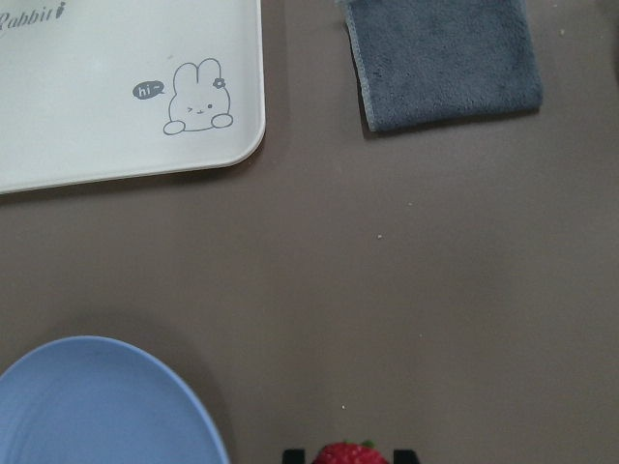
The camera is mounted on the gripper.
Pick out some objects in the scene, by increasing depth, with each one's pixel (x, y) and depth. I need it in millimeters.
- gray folded towel: [417, 62], 327 mm
- blue plate: [80, 399], 341 mm
- white rabbit tray: [92, 90], 392 mm

